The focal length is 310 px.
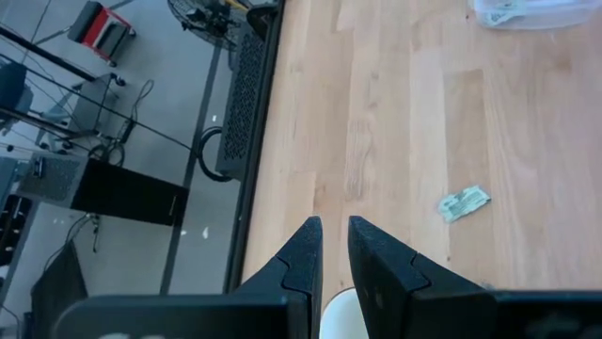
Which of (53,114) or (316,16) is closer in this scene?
(316,16)

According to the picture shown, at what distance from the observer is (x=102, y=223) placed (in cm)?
208.2

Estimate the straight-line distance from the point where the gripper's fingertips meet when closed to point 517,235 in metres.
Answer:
0.327

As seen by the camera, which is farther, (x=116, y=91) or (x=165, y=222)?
(x=116, y=91)

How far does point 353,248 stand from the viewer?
9.7 cm

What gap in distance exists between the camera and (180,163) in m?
1.938

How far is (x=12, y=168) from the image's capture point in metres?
1.814

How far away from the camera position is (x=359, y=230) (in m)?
0.092

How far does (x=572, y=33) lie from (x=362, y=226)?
463 millimetres

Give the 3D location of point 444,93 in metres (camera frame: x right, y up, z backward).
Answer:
(0.199, 0.112, -0.427)

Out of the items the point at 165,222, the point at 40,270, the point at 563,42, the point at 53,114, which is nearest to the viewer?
the point at 563,42

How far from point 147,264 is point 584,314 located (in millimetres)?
2038

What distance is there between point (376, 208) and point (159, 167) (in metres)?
1.924

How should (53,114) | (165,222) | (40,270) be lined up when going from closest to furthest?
1. (165,222)
2. (40,270)
3. (53,114)

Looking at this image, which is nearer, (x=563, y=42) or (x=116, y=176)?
(x=563, y=42)

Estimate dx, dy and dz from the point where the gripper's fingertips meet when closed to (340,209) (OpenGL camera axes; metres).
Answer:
(0.044, -0.034, -0.333)

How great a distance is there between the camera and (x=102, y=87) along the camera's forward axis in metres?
2.463

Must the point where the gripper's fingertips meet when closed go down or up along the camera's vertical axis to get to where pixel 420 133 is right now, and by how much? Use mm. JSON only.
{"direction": "up", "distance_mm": 74}

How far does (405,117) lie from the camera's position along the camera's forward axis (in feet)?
1.452

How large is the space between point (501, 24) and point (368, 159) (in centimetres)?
25.8

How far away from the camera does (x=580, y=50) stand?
0.366 meters

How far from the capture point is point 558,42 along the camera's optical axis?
0.380 meters

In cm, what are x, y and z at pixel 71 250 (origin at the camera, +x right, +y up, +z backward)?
(-162.2, -54.4, -210.2)

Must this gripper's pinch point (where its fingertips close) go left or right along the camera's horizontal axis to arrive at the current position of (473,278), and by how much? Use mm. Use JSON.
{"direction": "right", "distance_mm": 183}

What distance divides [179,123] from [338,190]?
6.339ft

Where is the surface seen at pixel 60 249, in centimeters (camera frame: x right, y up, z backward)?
(-176.7, -55.3, -219.1)

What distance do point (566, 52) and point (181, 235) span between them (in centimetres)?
176.5
